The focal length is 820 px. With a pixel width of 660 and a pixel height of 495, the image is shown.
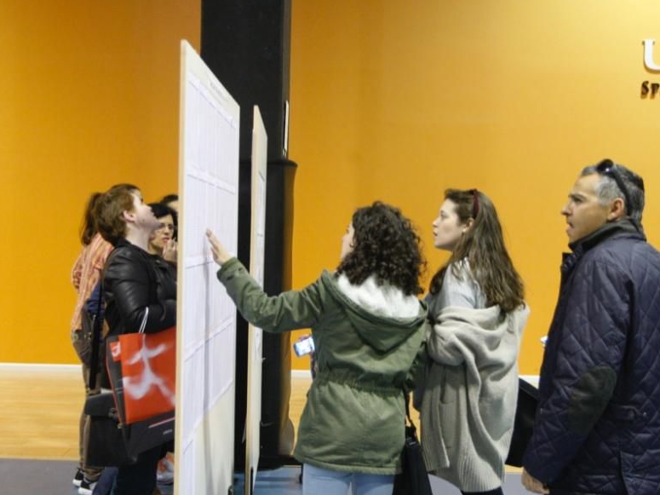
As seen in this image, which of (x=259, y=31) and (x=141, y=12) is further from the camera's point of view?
(x=141, y=12)

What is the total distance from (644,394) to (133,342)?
150 cm

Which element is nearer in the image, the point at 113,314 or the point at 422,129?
the point at 113,314

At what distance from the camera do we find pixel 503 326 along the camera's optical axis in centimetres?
270

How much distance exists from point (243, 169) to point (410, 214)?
146 inches

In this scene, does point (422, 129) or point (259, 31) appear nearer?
point (259, 31)

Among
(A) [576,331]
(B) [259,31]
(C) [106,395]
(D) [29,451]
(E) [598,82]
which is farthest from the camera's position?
(E) [598,82]

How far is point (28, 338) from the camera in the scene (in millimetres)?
7479

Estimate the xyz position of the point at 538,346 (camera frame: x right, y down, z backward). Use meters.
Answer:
(1.89, 0.90, -7.46)

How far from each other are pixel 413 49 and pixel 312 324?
5.39m

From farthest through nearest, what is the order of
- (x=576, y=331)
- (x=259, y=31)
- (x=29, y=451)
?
(x=29, y=451) → (x=259, y=31) → (x=576, y=331)

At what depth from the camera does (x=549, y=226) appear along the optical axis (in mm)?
7366

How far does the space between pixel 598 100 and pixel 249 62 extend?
4348 millimetres

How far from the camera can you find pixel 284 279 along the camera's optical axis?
427 centimetres

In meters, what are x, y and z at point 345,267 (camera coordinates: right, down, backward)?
(0.04, 0.06, -2.41)

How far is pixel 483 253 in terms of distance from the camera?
2.74 metres

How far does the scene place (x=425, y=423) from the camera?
107 inches

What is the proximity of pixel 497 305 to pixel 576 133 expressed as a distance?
505 centimetres

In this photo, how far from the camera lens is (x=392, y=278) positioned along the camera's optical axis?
240 centimetres

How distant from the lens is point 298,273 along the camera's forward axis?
295 inches

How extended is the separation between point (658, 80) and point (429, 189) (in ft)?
7.29

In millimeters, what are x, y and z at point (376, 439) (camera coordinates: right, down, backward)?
(137, 561, -2399)

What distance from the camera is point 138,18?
7.45 m
